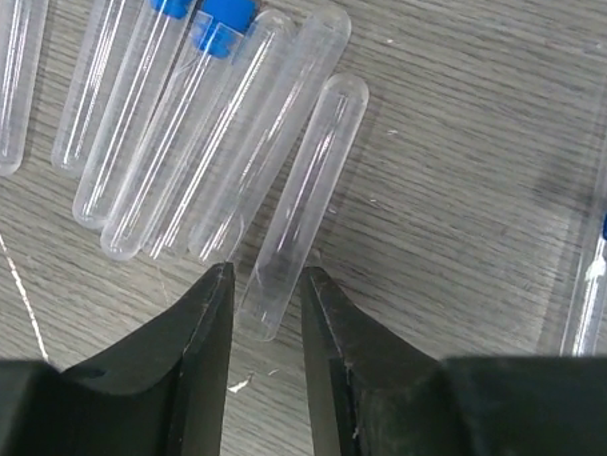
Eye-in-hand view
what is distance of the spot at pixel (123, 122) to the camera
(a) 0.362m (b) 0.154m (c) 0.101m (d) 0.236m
(b)
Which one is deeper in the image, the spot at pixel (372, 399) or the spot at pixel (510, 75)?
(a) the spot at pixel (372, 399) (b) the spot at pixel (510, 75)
(b)
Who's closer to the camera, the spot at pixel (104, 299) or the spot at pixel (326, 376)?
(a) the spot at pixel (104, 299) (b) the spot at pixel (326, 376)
(b)
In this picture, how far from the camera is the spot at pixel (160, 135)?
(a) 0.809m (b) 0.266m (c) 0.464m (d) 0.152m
(d)
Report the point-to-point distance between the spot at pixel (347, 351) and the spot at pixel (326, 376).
0.009m.
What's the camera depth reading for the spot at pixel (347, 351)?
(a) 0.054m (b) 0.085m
(b)
